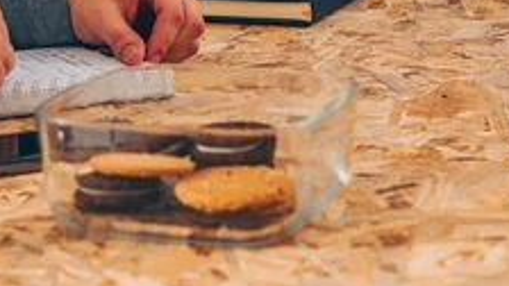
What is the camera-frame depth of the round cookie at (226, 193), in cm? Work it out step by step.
Edge pixels: (173, 192), (294, 188)
Actual size across the view ≈ 7.6 cm
Apparent size = √((294 − 173)² + (192 − 188)²) = 121 px
Focal length ≈ 1610 px
Distance = focal length × actual size / apparent size = 1610 × 7.6 / 121 = 101.1 cm
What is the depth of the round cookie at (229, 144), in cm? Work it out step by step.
Edge pixels: (193, 145), (277, 143)
Actual size across the view ≈ 5.2 cm
Apparent size = √((277 − 193)² + (145 − 143)²) = 84 px
Distance = focal length × actual size / apparent size = 1610 × 5.2 / 84 = 99.7 cm
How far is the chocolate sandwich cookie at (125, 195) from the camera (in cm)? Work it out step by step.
Edge pixels: (74, 190), (163, 199)
Actual size across the view ≈ 5.7 cm
Apparent size = √((163 − 74)² + (199 − 190)²) = 89 px
Distance = focal length × actual size / apparent size = 1610 × 5.7 / 89 = 103.1 cm
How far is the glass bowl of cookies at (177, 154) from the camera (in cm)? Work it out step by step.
Edge pixels: (39, 150), (350, 158)
Actual size across the view ≈ 19.7 cm
Apparent size = √((350 − 39)² + (158 − 150)²) = 311 px
Distance = focal length × actual size / apparent size = 1610 × 19.7 / 311 = 102.0 cm
